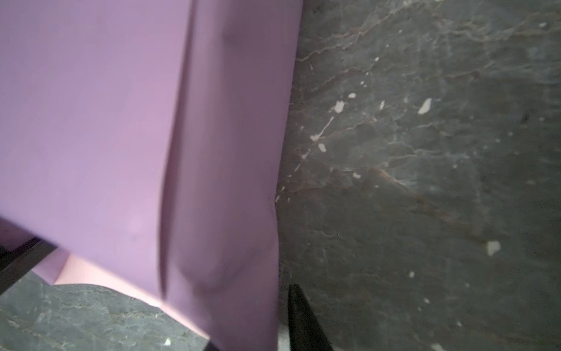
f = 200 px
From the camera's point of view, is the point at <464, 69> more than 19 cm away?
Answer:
No
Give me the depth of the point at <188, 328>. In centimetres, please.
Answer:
Roughly 12.4 cm
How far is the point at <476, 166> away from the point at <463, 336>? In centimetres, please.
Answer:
Roughly 6.9 cm
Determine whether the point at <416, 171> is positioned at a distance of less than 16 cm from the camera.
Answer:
Yes
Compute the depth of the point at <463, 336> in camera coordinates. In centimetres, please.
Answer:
Roughly 9.3 cm
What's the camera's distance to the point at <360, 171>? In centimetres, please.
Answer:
Roughly 10.2 cm
